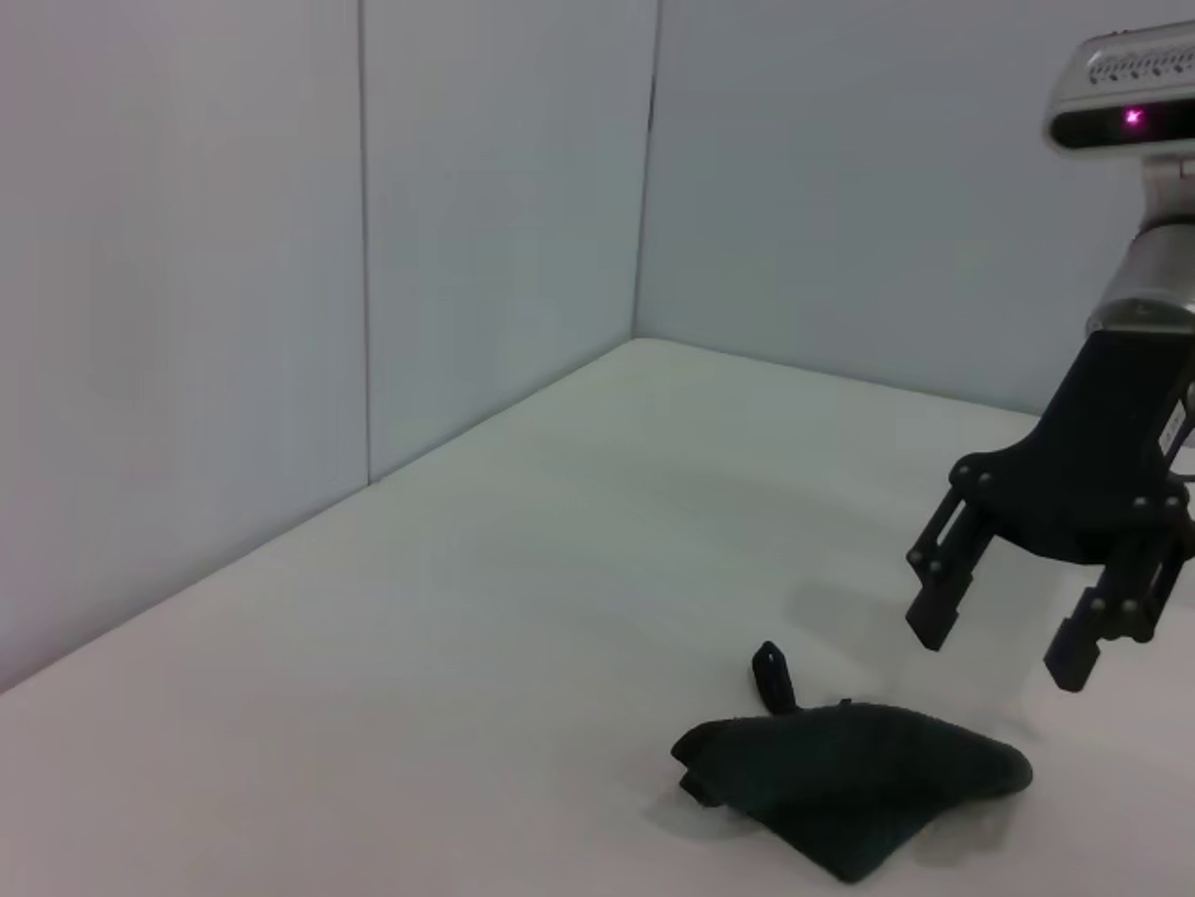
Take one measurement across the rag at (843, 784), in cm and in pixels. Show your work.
Actual size: about 7.0 cm
Edges: (811, 860), (877, 705)
Size in the image = sqrt((877 - 811)^2 + (860 - 705)^2) = 168 px
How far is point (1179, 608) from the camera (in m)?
0.643
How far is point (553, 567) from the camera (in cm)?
63.5
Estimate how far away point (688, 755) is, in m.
0.454
